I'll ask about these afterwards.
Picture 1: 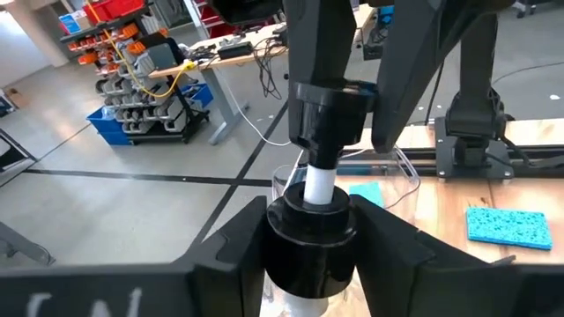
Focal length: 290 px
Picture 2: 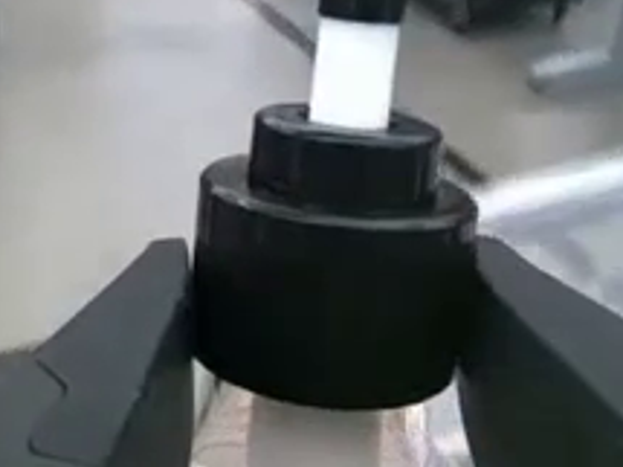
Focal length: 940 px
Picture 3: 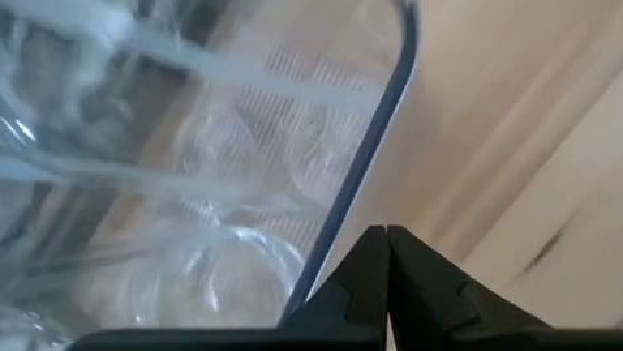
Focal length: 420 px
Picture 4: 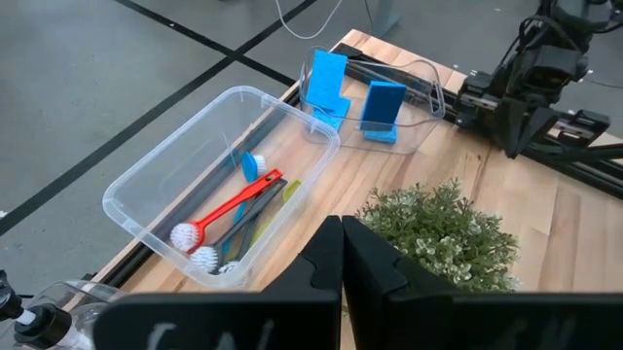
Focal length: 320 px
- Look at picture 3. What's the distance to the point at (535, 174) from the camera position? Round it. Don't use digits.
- Seventeen centimetres.
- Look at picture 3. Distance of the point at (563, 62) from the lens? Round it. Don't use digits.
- Sixteen centimetres.
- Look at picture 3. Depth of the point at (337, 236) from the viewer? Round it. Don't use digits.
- Twenty-one centimetres.
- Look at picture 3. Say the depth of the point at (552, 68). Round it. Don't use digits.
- Sixteen centimetres.
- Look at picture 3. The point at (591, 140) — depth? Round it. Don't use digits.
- Sixteen centimetres.
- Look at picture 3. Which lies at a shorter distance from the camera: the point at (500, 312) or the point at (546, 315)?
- The point at (500, 312).
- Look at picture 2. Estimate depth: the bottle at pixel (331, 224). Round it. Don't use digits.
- Nine centimetres.
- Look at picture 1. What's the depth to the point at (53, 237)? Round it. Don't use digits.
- Two hundred thirty-six centimetres.
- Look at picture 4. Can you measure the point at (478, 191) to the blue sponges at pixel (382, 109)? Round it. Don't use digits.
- Twenty-four centimetres.
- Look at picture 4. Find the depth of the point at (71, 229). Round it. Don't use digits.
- One hundred thirty-one centimetres.
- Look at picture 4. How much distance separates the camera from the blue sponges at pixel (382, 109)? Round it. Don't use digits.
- Fifty-seven centimetres.
